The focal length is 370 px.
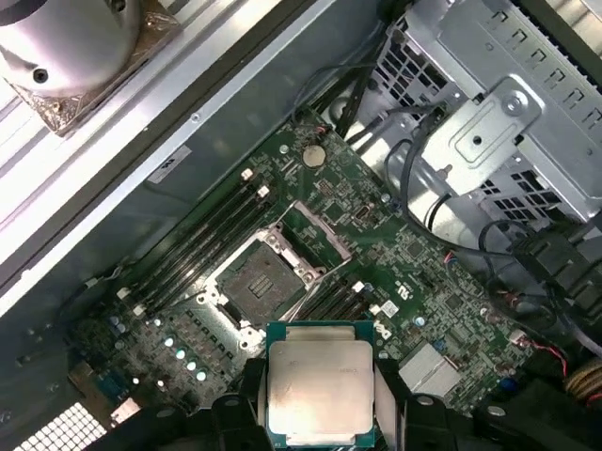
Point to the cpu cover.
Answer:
(334, 241)

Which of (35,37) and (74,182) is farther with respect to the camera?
(74,182)

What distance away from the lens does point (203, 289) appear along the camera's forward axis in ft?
1.078

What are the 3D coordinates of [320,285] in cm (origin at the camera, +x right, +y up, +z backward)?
(1.9, -4.9, -33.2)

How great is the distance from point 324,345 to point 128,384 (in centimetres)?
25.5

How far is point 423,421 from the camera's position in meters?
0.102

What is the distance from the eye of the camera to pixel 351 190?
33.5 centimetres

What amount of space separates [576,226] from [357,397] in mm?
215

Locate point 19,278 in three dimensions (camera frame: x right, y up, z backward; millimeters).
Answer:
(-139, -24, -184)

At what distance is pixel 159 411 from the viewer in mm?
104

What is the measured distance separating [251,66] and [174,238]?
192 millimetres

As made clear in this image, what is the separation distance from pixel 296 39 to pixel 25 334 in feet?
0.867

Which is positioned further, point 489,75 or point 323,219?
point 323,219

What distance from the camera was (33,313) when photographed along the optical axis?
248mm

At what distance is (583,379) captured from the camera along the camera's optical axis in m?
0.274

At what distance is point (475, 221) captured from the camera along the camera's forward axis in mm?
348

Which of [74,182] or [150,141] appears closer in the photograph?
[150,141]

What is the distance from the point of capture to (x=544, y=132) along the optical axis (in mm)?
255
